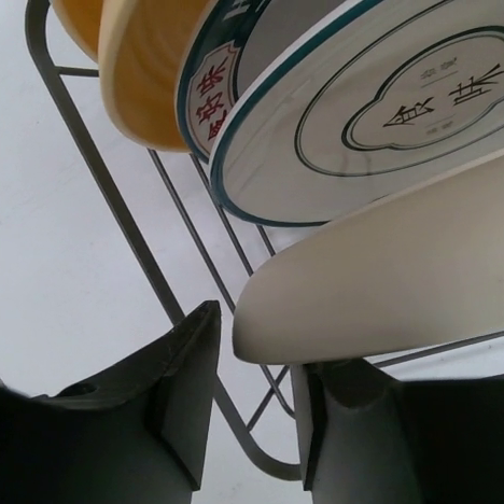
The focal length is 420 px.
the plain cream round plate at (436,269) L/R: Right
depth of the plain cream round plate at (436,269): 0.08 m
